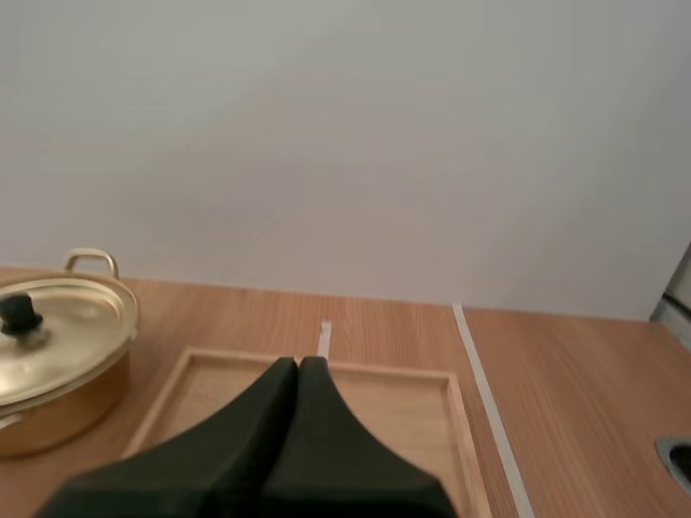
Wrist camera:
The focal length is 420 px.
What's the range from the camera to pixel column 109, row 315? No need to be exact. Answer in a sentence.
The depth is 14 inches.
What depth does the camera see pixel column 511, row 380 at? No need to be exact. Answer in a sentence.
It's roughly 17 inches from the lens.
Any idea how far pixel column 652, row 130 is from pixel column 417, row 396? No need to be exact. Tell me briefly.
About 15 inches.
Compute the depth of pixel column 510, row 15 in camera coordinates. No need to be exact. Tell me briefly.
Around 15 inches.
For this image, determine the depth of pixel column 549, row 332. No need to be exact. Tell me briefly.
Estimated at 20 inches.
